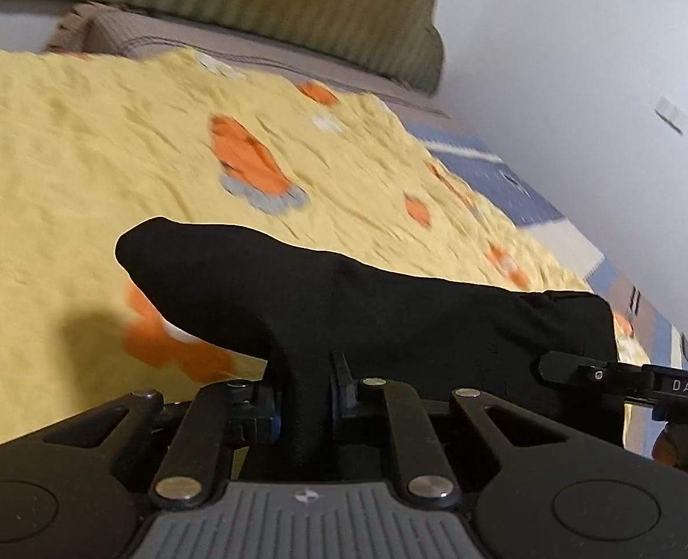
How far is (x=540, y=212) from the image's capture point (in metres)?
1.314

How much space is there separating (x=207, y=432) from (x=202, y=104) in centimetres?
56.4

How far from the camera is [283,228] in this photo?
0.417 m

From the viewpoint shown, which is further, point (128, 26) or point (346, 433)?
point (128, 26)

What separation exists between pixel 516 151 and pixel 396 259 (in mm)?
1720

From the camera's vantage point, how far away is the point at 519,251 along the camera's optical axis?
0.780m

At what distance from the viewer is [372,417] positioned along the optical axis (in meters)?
0.099

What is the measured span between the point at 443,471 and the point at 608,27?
2.240 m

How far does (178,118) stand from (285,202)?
0.182 metres

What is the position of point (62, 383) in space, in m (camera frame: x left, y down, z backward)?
(0.153, 0.060, -0.197)

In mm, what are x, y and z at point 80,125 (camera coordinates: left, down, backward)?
(268, -157, -364)

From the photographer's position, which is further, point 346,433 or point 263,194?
point 263,194

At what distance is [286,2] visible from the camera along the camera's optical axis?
122.9cm

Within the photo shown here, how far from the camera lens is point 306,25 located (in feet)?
4.450

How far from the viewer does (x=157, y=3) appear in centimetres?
96.4

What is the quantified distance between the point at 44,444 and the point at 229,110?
0.581 metres

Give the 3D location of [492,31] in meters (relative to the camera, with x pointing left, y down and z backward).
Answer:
(-0.796, -1.258, -1.875)

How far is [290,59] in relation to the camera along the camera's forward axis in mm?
1196

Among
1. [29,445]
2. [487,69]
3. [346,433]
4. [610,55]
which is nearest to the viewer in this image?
[29,445]

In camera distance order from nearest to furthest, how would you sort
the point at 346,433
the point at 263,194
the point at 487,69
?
the point at 346,433 < the point at 263,194 < the point at 487,69

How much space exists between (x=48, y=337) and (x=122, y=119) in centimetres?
30.6

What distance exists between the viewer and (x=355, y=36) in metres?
1.534
